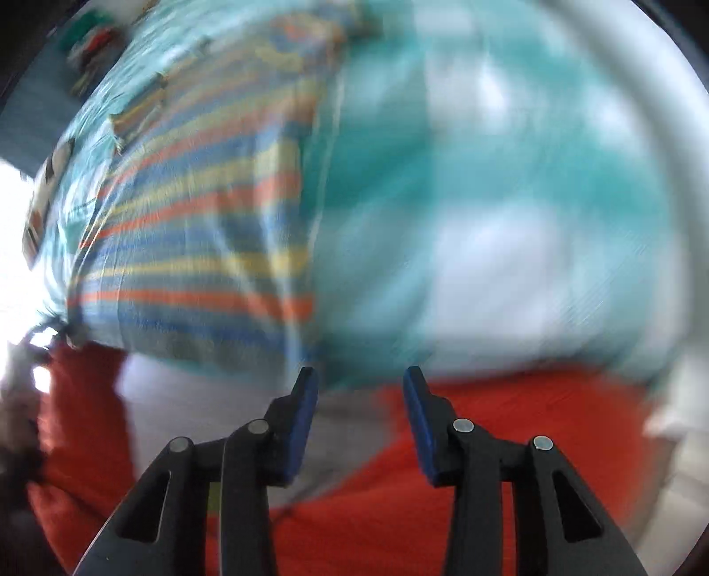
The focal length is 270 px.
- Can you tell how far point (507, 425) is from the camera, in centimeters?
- It's roughly 12.5cm from the lens.
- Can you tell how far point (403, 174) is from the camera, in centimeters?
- It's roughly 15.2cm from the lens.
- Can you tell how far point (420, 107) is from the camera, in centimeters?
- It's roughly 15.8cm from the lens.
